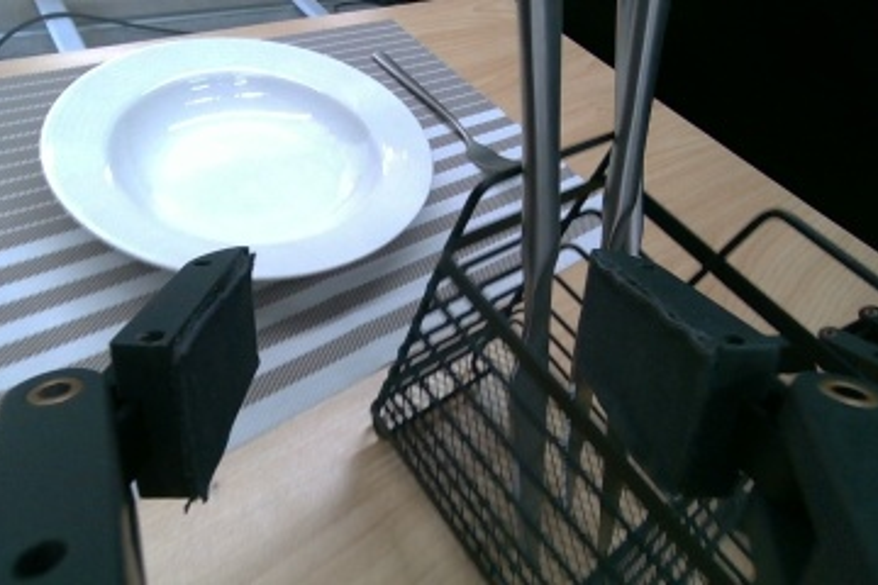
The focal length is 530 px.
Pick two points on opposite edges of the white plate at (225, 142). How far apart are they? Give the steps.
Physical span ≈ 20.5 cm
Edges: (41, 135), (429, 179)
Span in the image = √((429 − 41)² + (179 − 135)²) = 390 px
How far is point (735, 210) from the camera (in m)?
0.406
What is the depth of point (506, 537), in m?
0.203
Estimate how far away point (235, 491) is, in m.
0.215
